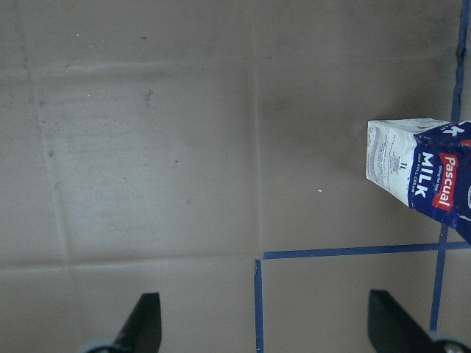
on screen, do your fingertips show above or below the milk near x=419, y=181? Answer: The fingertips appear below the milk near x=419, y=181 in the picture.
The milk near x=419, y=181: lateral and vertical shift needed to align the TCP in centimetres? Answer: 14.5 cm right and 4.2 cm up, then it's aligned.
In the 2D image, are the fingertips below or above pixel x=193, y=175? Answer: In the 2D image, the fingertips are below pixel x=193, y=175.
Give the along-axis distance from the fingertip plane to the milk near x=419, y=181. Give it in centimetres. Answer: About 13.7 cm along the axis.
